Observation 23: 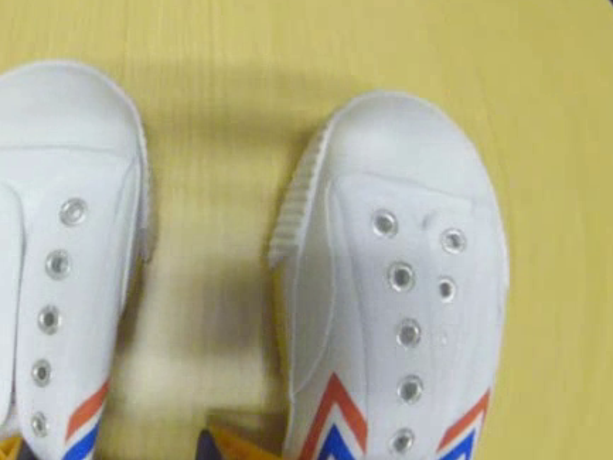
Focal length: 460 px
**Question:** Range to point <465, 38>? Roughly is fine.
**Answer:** 10 inches

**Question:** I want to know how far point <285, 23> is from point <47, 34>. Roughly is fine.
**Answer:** 5 inches

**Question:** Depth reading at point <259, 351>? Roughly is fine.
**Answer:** 6 inches

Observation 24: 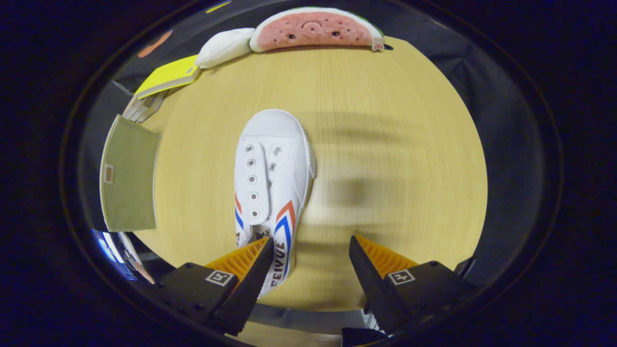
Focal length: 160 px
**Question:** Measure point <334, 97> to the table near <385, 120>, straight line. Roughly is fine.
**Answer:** 3 inches

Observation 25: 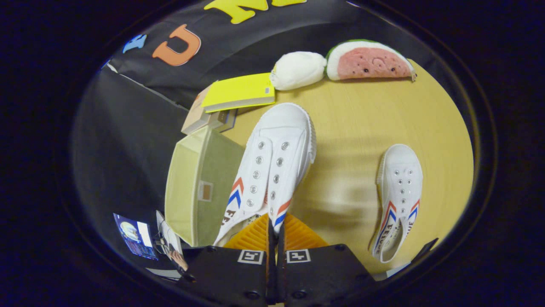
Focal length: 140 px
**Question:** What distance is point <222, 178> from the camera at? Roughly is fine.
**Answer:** 10 inches

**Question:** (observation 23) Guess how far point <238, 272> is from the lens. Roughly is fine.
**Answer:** 7 inches

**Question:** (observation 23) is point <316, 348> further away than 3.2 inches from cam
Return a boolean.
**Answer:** true

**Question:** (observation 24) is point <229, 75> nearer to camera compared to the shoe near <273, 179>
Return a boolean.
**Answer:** false

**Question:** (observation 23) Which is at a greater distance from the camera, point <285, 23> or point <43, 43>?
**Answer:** point <285, 23>

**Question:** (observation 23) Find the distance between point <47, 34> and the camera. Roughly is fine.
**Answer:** 7 inches

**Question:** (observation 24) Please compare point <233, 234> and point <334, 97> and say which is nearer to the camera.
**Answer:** point <233, 234>

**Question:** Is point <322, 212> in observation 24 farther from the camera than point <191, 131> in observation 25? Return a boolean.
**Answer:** false

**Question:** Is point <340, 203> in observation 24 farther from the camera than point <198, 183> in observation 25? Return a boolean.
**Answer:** false

